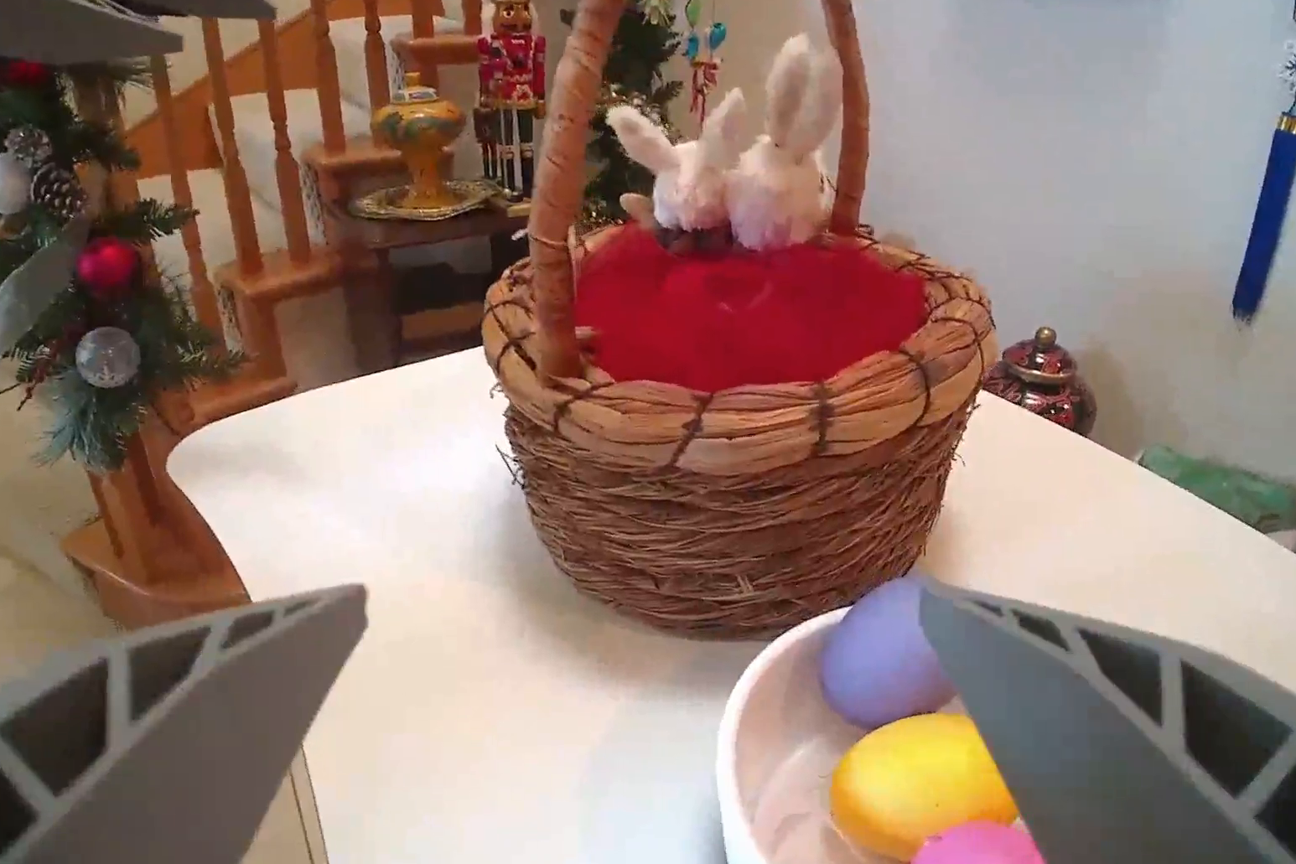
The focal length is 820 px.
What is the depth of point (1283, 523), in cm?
113.9
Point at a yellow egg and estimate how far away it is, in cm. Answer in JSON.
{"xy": [922, 774], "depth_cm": 21.7}
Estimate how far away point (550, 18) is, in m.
1.330
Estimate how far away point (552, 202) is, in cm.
25.9
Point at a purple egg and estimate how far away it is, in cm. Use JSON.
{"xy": [885, 675], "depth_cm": 23.8}
